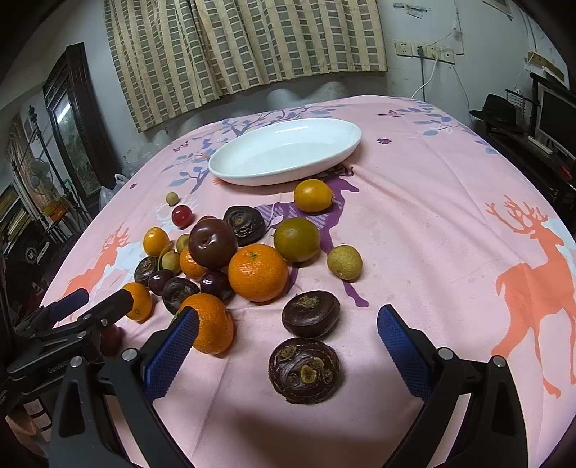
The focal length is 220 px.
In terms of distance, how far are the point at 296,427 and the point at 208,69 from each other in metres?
1.13

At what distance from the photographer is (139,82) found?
0.80 metres

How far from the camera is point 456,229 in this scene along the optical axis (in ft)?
0.54

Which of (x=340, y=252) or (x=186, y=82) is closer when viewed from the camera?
(x=340, y=252)

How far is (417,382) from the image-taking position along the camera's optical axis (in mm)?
64

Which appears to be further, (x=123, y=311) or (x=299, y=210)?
(x=299, y=210)

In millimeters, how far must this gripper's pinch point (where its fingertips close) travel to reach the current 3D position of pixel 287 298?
39

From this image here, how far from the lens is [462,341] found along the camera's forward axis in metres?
0.10

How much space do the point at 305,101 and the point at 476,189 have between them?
3.296ft

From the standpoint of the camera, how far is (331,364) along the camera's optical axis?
0.11 metres

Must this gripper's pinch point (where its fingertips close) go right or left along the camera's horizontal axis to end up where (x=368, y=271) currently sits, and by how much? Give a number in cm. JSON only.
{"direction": "right", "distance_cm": 6.2}

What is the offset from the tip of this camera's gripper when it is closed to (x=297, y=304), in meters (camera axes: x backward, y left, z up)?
(-0.012, -0.005, -0.002)

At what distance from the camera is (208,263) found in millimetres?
161

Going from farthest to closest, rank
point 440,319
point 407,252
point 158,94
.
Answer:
point 158,94 > point 407,252 > point 440,319

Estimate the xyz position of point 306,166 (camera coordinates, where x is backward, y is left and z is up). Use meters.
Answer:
(-0.244, -0.019, 0.091)

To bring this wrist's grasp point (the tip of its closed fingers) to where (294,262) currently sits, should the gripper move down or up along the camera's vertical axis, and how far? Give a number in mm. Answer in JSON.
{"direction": "up", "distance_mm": 23}

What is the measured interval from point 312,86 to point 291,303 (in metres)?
1.11

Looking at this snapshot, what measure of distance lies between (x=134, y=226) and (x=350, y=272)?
13.92 inches

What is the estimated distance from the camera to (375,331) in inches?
5.26

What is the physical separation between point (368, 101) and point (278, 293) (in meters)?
0.66

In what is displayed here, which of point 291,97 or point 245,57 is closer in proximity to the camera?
point 245,57

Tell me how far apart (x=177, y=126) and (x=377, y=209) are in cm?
134.2

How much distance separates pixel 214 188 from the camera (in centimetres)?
32.1

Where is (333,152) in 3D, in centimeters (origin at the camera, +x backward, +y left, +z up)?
(-32.7, -7.0, 14.8)

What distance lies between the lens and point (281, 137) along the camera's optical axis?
0.41 meters

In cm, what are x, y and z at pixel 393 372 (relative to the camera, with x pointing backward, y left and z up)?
(-11.0, -6.5, -7.9)

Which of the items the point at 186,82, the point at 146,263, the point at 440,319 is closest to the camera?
the point at 440,319
